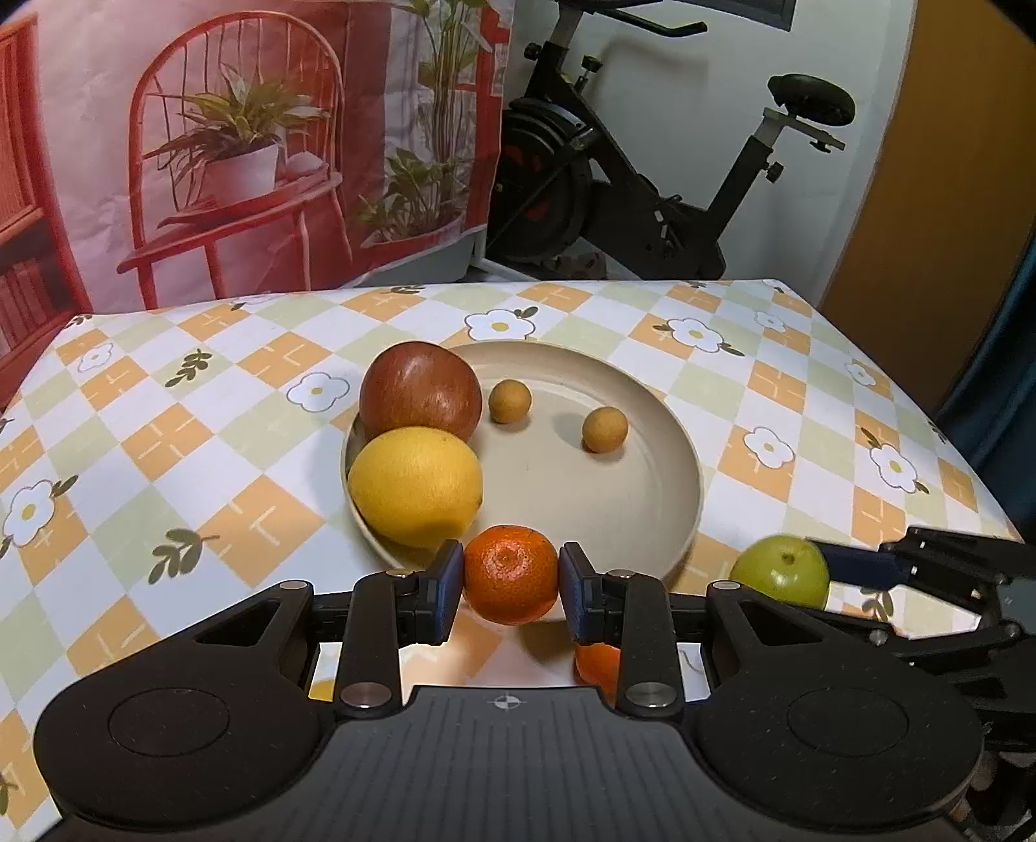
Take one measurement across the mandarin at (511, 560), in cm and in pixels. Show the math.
True size ~ 3.3 cm
Opposite edges: (511, 524), (511, 625)
Size in the image = 625 - 524 = 101 px
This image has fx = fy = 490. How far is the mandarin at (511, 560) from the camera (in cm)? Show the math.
Depth = focal length * true size / size in the image = 490 * 3.3 / 101 = 16.0 cm
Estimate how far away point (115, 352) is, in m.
0.320
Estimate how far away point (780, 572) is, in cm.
16.3
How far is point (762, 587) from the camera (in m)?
0.165
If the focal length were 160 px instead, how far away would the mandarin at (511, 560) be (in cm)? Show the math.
Depth = focal length * true size / size in the image = 160 * 3.3 / 101 = 5.2 cm
